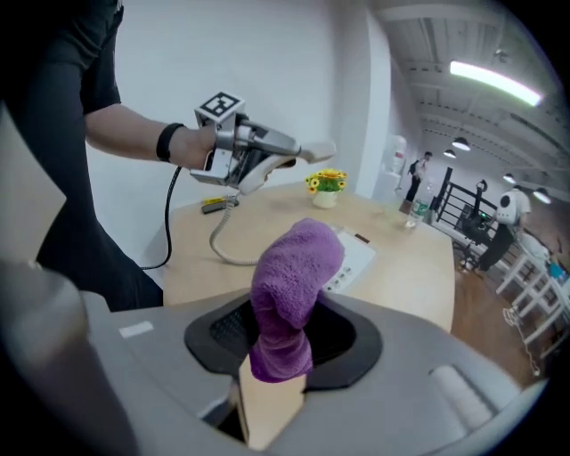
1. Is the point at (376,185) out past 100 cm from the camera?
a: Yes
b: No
a
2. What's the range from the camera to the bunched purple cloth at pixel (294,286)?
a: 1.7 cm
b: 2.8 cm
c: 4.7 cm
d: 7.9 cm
d
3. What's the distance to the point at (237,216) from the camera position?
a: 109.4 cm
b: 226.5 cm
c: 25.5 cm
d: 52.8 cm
d
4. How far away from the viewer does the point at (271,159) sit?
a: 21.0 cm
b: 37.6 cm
a
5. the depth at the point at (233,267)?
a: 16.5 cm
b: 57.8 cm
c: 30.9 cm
c
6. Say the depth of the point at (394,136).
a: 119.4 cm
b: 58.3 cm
a
